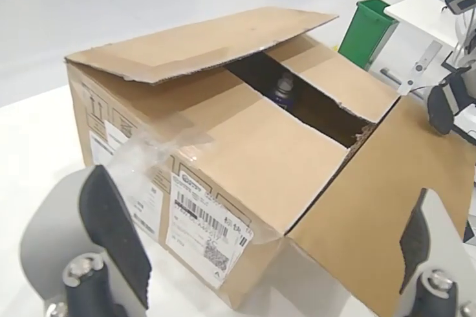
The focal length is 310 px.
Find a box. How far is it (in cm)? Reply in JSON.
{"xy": [235, 176], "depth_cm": 22.6}
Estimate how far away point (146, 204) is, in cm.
28.4
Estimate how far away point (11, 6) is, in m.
1.579
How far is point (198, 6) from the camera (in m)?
2.251
